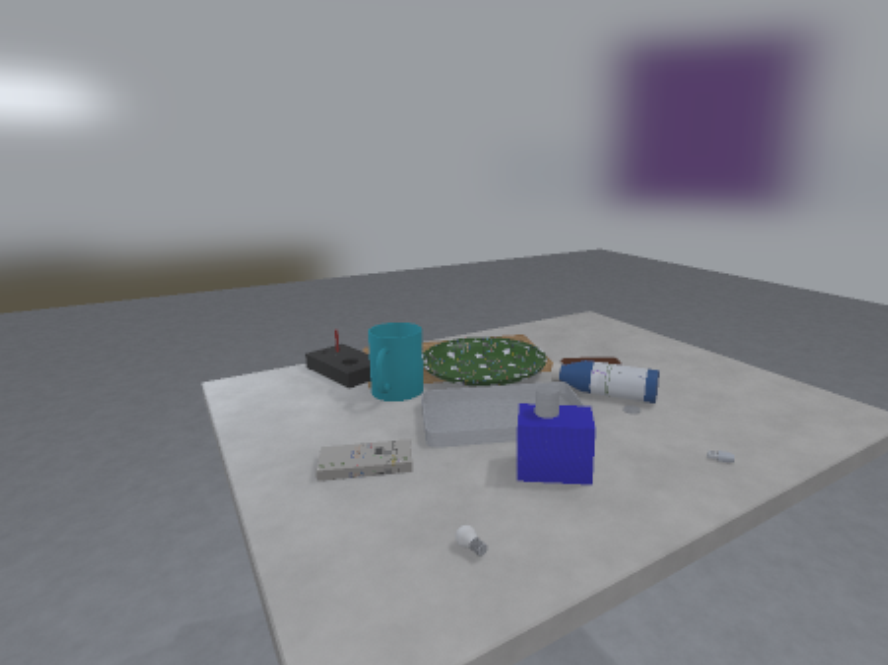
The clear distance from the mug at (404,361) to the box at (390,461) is 11.4 cm.
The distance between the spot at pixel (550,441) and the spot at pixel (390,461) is 18.3 cm.
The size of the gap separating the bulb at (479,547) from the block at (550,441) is 10.7 cm.
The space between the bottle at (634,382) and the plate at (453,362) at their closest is 2.0 cm.
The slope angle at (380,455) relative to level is 2°.
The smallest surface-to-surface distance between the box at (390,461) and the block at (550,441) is 11.9 cm.
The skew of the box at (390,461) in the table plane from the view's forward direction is 84°.
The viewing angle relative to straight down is 72°.
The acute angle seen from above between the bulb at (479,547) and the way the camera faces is 35°.
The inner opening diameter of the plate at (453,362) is 20.4 cm.
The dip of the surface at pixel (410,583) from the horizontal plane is 0°.
